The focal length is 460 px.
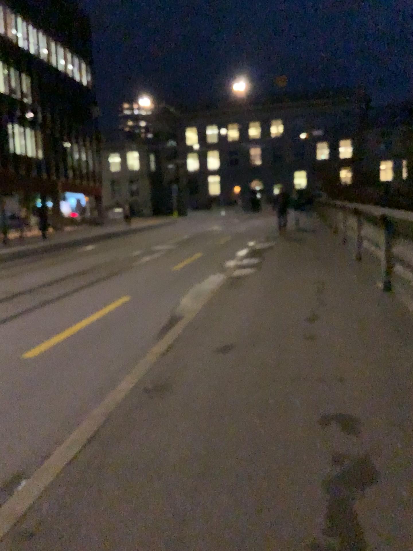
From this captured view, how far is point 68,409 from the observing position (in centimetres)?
357

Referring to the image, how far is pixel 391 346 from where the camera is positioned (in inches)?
162

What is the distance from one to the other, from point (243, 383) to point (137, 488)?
144 cm

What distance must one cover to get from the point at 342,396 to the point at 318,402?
0.19 m

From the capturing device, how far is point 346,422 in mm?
2875

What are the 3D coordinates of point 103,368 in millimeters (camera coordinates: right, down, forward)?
(-969, 933, 4402)

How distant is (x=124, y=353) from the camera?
188 inches

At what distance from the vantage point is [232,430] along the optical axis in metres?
2.90

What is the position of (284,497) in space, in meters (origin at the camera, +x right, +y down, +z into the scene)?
(0.37, 1.08, 2.21)

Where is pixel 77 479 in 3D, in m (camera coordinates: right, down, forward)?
(-0.69, 1.13, 2.50)

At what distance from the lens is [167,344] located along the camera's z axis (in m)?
4.88

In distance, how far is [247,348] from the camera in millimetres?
4484

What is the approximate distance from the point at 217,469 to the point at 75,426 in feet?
4.15

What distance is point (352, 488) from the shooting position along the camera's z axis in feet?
7.28

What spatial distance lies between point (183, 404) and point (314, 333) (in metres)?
1.94

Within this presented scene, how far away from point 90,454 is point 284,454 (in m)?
1.13

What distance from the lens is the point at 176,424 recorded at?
3.04m
